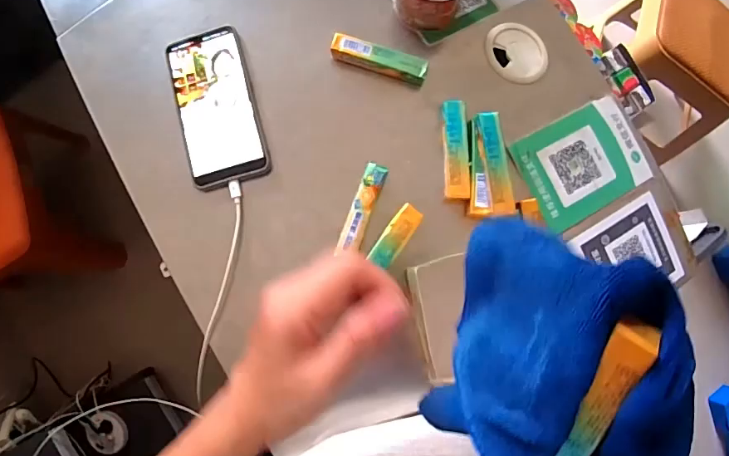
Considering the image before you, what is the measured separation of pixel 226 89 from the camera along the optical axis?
0.465 m

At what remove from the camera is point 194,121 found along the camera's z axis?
18.12 inches

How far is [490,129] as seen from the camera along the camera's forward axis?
0.443 meters

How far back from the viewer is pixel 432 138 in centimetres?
49.2

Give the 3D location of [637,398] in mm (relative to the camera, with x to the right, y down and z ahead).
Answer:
(102, 58, 161)

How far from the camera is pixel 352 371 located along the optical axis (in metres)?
0.248

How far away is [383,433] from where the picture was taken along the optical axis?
413 mm

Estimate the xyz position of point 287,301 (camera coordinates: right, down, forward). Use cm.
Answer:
(-3.8, 3.6, 24.9)

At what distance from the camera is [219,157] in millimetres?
457

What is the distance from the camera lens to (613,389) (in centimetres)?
16.8

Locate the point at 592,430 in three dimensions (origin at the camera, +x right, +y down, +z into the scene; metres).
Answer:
(0.092, 0.075, 0.175)

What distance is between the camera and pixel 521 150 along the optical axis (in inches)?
18.98
